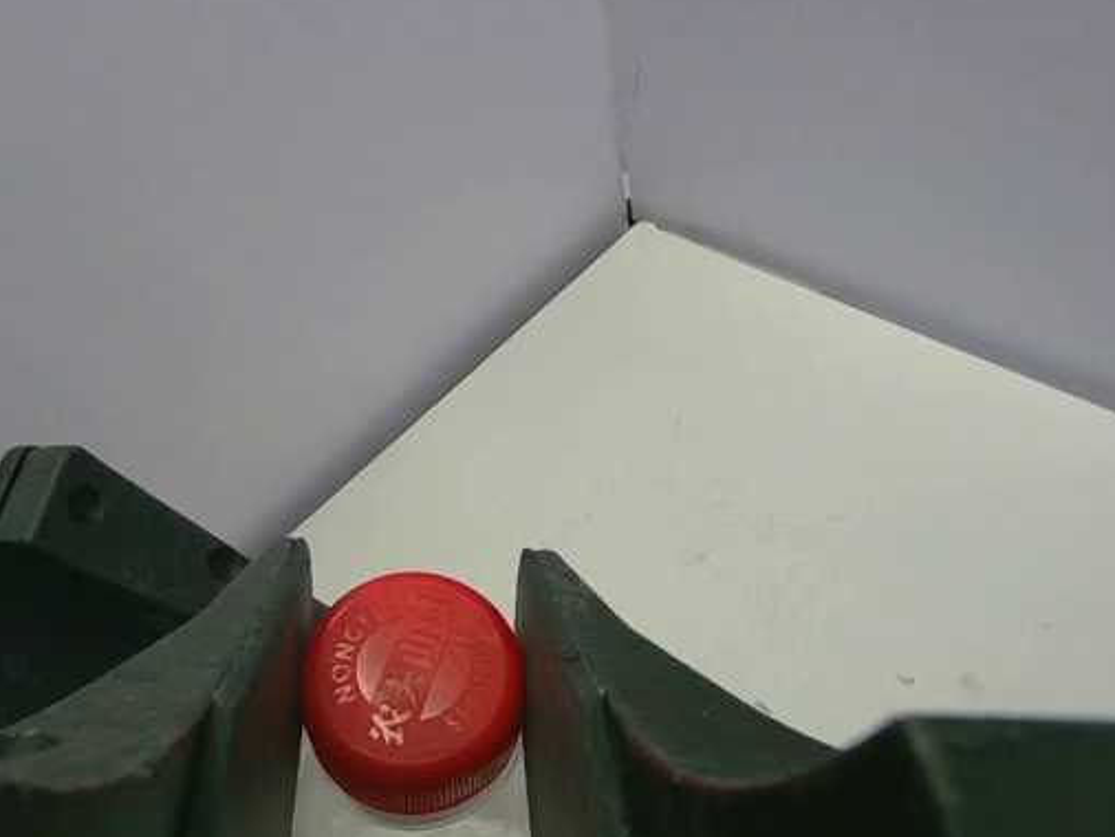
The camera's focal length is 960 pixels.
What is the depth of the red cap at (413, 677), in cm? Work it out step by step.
Actual size ≈ 3.0 cm
Opposite edges: (413, 573), (413, 813)
Size in pixels = 813 − 573 = 240 px
Distance from the camera = focal length × actual size / size in pixels = 960 × 3.0 / 240 = 12.0 cm
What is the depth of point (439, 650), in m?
0.123
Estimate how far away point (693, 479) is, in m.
0.763
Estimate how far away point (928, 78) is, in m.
0.641
